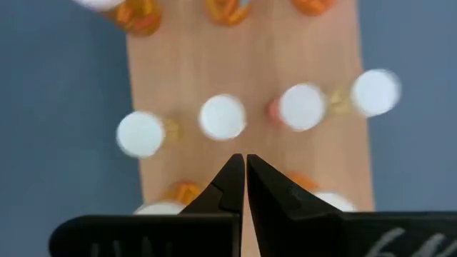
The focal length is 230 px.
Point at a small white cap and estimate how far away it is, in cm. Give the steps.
Position in the image: (140, 135)
Edges: (118, 125), (161, 144)
Size in the image = √((161 - 118)² + (144 - 125)²) = 47 px
Physical size ≈ 2.8 cm
Distance from the camera = focal length × physical size / size in the image = 230 × 2.8 / 47 = 13.7 cm
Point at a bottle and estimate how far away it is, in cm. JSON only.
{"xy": [136, 14], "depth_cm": 17.3}
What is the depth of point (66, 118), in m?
0.248
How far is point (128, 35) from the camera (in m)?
0.200
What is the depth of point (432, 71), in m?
0.233
